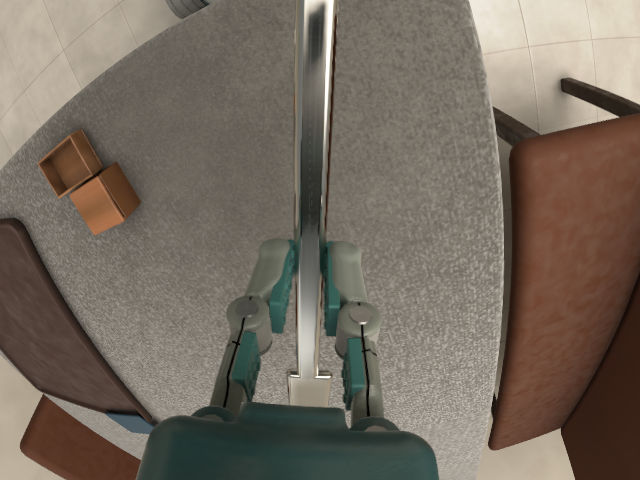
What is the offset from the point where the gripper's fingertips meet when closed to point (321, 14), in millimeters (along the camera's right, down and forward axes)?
(5, -73, -45)

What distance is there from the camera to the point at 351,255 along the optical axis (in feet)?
0.381

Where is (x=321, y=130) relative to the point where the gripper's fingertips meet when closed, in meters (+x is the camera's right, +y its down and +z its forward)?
(0.005, -0.045, -0.025)

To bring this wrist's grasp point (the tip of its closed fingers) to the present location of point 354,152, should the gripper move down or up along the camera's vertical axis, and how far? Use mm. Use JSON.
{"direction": "up", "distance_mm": 100}

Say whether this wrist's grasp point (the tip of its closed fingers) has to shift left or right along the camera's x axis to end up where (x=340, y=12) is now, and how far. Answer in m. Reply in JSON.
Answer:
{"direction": "right", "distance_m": 0.022}

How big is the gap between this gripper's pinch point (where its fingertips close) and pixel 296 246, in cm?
1.1

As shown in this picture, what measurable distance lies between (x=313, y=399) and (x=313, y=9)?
0.194m

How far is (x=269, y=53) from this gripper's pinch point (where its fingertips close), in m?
0.238

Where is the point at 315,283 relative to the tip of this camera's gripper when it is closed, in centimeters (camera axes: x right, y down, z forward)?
(0.2, 0.4, 1.0)

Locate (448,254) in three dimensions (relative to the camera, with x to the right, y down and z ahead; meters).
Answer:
(0.159, 0.018, 0.390)

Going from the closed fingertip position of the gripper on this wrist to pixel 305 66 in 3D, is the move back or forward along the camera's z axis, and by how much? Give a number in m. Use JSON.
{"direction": "back", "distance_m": 0.036}

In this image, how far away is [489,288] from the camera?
16.62 inches

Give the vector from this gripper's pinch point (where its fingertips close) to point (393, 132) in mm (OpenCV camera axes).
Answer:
(76, -118, 187)

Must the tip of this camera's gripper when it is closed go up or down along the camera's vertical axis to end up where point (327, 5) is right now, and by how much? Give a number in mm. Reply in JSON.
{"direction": "up", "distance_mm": 75}

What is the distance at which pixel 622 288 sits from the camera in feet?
2.278

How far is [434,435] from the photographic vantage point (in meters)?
0.736

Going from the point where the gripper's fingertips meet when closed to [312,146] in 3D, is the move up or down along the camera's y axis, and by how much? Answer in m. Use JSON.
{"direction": "up", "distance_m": 0.041}

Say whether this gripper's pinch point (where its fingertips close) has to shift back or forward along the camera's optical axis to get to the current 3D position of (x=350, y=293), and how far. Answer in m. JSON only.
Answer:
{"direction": "back", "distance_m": 0.019}
